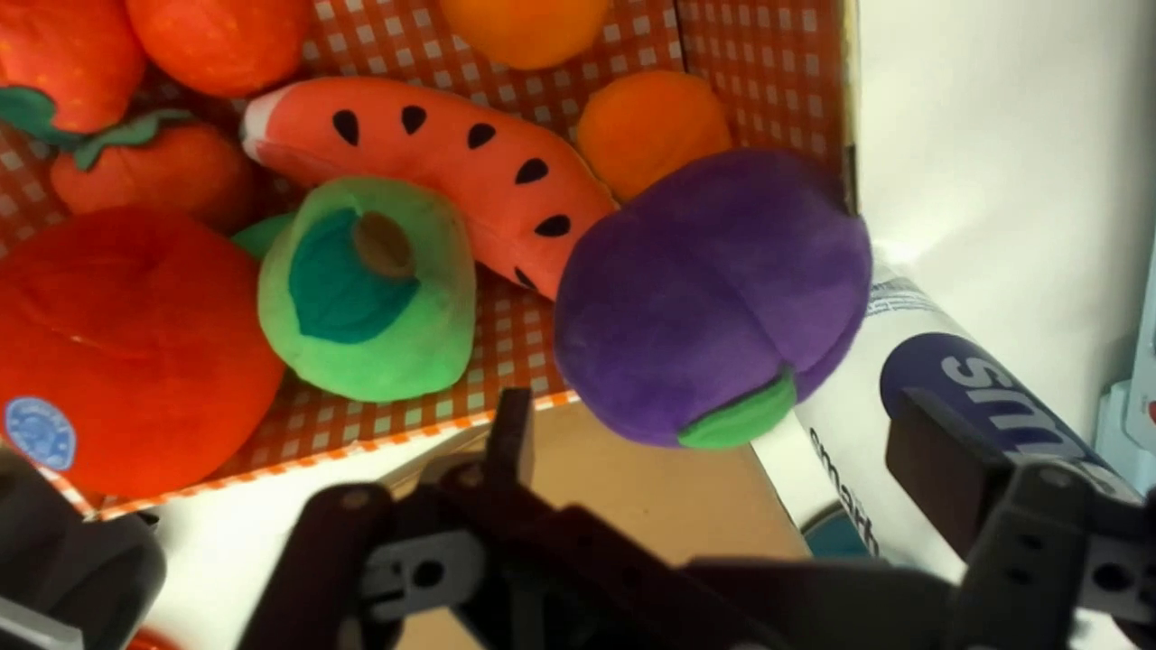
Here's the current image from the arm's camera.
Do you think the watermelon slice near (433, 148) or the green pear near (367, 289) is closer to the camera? The green pear is closest.
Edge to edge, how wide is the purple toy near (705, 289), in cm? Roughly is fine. Around 8 centimeters, I'd say.
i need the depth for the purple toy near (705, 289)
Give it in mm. 144 millimeters from the camera.
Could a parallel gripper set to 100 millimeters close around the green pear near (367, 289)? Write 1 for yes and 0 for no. 1
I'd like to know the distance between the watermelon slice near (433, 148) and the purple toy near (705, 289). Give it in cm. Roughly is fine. Straight line: 11 centimeters.
